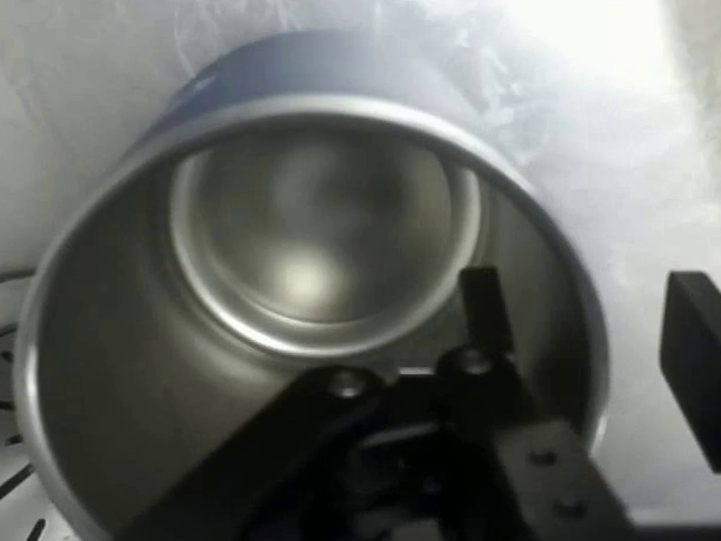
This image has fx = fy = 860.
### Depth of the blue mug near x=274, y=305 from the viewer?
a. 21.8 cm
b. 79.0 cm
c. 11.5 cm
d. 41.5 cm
a. 21.8 cm

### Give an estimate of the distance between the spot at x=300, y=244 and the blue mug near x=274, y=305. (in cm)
1.7 cm.

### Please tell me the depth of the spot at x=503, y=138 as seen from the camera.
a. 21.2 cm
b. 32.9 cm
a. 21.2 cm

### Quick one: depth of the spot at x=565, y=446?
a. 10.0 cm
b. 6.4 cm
a. 10.0 cm

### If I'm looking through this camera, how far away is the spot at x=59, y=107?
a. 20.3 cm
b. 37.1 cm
a. 20.3 cm

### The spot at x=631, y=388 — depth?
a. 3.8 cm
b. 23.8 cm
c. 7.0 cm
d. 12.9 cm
b. 23.8 cm

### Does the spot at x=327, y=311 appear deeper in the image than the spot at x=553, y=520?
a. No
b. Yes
b. Yes

